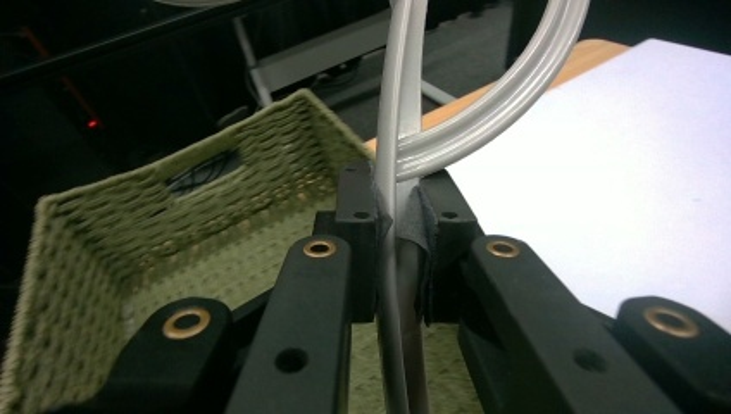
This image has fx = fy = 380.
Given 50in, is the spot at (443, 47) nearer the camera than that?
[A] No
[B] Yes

A

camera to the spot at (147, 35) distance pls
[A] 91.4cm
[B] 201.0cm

A

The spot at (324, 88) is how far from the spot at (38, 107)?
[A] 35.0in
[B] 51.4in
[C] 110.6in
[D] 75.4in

B

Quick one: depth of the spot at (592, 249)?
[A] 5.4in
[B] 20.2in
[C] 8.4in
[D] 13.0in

D

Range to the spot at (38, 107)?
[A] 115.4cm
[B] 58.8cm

A

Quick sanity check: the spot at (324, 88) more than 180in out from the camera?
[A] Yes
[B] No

B

